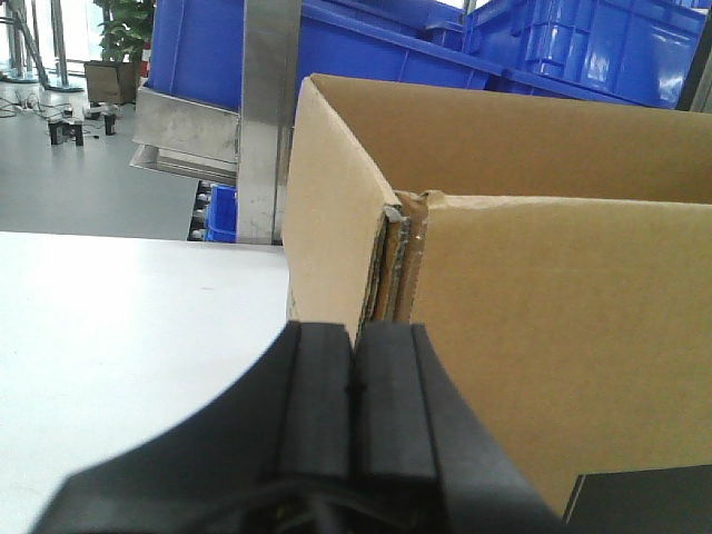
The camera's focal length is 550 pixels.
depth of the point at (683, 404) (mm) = 261
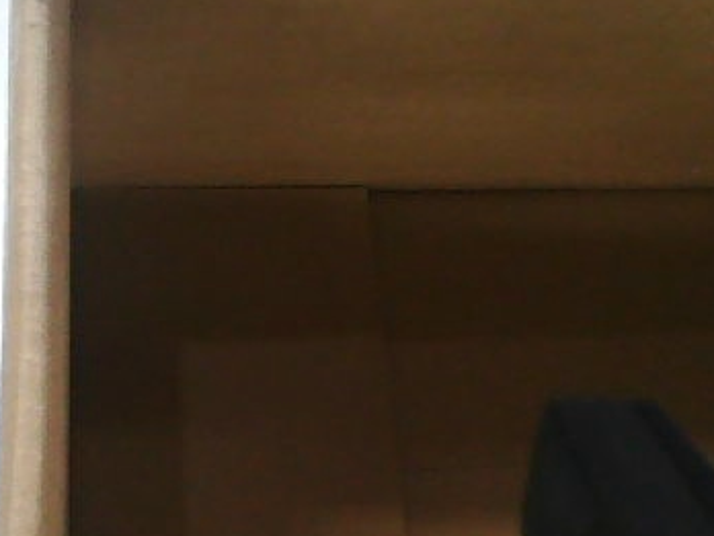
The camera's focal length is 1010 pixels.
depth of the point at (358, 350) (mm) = 434
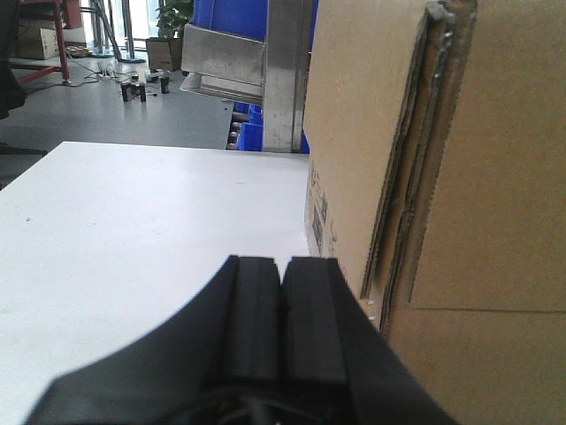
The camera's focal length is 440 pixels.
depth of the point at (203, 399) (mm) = 62
